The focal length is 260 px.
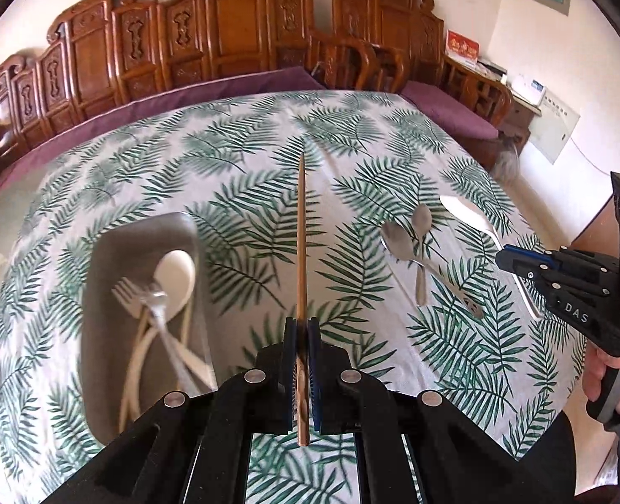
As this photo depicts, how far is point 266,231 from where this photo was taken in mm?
293

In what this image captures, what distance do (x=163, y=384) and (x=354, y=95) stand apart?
27.51 inches

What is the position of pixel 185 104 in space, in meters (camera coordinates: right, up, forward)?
(-0.441, 0.535, 0.743)

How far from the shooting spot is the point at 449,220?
33.4 cm

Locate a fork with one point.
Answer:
[134,295]

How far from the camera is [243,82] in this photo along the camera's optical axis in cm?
86.7

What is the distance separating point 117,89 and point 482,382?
148.6cm

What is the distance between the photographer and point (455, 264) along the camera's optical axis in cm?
29.0

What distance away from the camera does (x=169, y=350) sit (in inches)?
7.55

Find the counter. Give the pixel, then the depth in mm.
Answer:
(235, 151), 382 mm

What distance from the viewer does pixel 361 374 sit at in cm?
7.8

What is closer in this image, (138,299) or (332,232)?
(138,299)

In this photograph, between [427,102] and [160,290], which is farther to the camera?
[427,102]

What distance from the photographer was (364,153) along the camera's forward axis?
406mm

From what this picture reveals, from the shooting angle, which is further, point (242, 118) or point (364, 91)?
point (364, 91)

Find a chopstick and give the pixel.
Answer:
(301,244)

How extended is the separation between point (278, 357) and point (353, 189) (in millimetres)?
295

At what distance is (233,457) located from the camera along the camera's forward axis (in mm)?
44

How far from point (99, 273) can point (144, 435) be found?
22.6 centimetres

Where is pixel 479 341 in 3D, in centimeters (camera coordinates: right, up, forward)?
(18.9, -9.7, 23.2)
